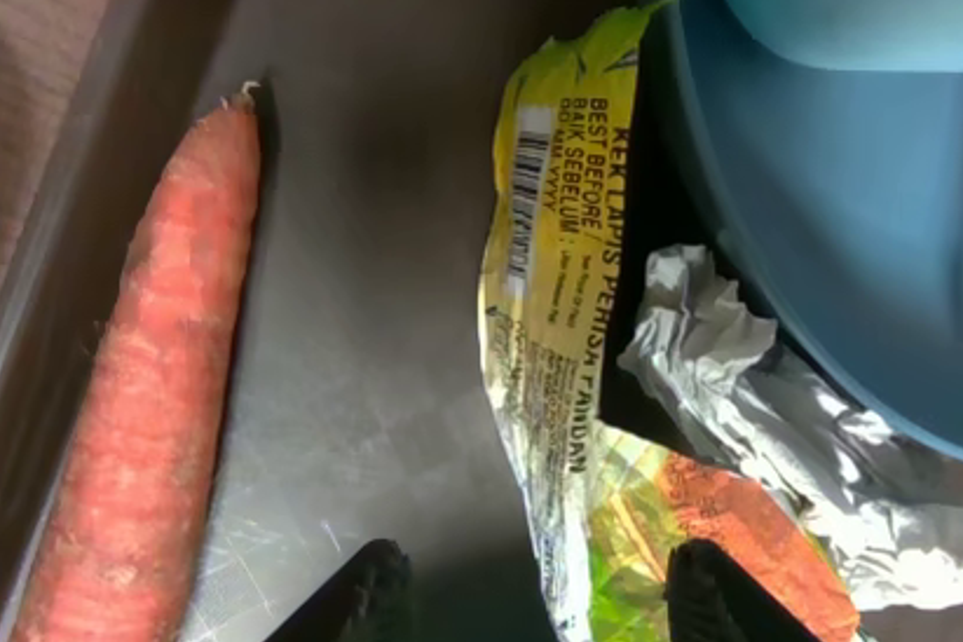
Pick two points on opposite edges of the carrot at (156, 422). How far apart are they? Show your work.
Physical span ≈ 2.2 cm
Edges: (85, 401), (217, 441)
Apparent span = √((217 - 85)² + (441 - 401)²) = 138 px
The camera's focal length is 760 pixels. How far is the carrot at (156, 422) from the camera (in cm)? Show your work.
Depth = focal length · physical span / apparent span = 760 · 2.2 / 138 = 12.1 cm
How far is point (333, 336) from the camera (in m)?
0.154
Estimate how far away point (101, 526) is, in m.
0.125
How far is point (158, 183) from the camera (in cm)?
13.0
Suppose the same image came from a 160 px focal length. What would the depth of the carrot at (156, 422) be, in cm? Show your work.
Depth = focal length · physical span / apparent span = 160 · 2.2 / 138 = 2.6 cm
